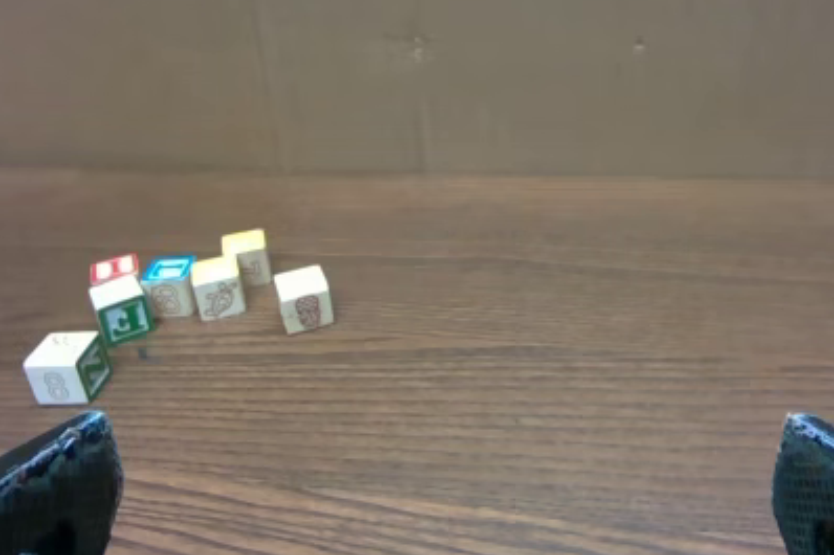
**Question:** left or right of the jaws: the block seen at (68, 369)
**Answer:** left

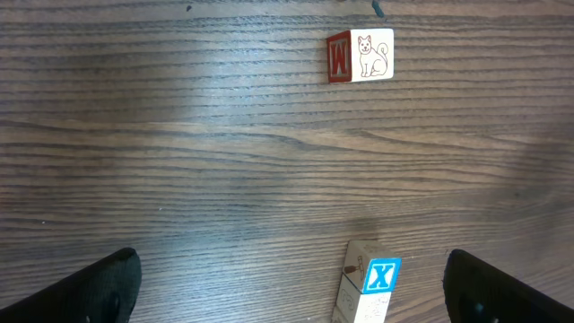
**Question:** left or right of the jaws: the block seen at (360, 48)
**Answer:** right

